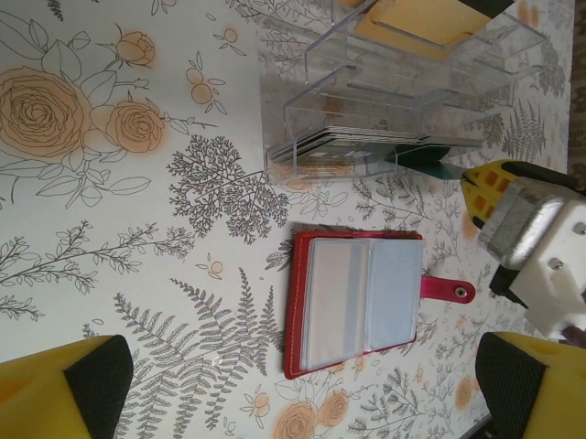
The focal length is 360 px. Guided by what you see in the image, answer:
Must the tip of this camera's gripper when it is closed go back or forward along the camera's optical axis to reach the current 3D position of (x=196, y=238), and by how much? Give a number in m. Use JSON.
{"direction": "forward", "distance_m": 0.113}

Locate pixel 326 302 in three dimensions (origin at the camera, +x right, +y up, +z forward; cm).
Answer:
(2.2, -6.0, 25.9)

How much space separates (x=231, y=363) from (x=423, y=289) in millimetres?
200

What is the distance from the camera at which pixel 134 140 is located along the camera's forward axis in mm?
184

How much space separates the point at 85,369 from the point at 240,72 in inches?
7.44

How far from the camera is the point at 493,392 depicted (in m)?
0.086

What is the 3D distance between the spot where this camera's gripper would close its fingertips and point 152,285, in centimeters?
12.7

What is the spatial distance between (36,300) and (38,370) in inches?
4.40

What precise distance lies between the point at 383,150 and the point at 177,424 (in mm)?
213

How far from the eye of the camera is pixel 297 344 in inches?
9.71

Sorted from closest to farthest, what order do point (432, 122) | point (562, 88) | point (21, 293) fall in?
point (21, 293) < point (432, 122) < point (562, 88)

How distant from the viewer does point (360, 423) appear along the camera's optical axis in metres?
0.305

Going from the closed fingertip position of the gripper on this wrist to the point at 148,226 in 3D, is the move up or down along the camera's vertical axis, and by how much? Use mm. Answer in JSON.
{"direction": "up", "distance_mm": 31}

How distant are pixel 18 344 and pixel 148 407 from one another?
74mm

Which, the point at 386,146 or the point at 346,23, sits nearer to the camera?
the point at 346,23

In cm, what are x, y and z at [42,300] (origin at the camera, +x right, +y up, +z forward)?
(-11.7, -3.7, 16.3)

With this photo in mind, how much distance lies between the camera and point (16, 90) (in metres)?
0.153

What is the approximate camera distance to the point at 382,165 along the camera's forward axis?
0.302 meters

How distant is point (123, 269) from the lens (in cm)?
18.3

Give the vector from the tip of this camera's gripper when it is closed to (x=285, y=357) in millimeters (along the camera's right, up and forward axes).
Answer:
(-9, -61, 154)

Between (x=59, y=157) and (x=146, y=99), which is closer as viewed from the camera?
(x=59, y=157)

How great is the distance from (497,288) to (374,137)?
107 millimetres

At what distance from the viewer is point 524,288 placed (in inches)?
6.77

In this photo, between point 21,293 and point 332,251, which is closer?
point 21,293

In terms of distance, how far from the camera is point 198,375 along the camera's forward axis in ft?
0.693

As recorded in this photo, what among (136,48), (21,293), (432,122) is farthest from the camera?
(432,122)

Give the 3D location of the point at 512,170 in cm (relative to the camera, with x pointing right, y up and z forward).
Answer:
(14.3, 3.3, 23.4)
